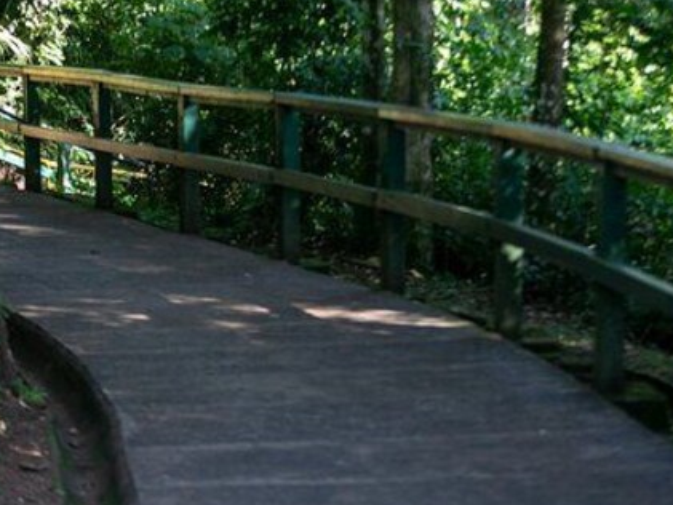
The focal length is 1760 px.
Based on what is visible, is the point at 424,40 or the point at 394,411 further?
the point at 424,40

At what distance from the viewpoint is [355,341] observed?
9.72 metres

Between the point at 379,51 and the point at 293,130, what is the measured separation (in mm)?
2543

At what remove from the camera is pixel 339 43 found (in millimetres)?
15868

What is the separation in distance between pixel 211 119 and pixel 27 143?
2.71 metres

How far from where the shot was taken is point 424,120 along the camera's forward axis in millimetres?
10323

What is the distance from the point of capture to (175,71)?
687 inches

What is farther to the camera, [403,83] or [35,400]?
[403,83]

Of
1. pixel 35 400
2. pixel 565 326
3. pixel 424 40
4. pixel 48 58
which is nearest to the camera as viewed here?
pixel 35 400

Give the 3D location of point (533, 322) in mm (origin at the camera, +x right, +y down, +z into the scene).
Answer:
(1276, 452, 11565)

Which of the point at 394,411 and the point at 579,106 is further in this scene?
the point at 579,106

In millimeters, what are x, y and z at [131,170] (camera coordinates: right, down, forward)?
(-2233, -899, 19102)

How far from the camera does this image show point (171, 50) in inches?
667

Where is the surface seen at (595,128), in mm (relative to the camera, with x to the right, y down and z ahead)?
(2072, -995, 14263)

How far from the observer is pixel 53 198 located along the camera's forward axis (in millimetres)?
16864

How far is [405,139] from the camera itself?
10952mm

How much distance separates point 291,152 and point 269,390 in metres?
4.26

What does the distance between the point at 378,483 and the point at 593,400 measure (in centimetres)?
160

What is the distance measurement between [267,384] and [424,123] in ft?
7.72

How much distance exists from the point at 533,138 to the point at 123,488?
3008mm

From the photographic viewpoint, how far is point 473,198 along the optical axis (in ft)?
45.2

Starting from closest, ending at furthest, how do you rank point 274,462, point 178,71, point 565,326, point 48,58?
1. point 274,462
2. point 565,326
3. point 178,71
4. point 48,58

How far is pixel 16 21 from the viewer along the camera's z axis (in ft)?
95.1
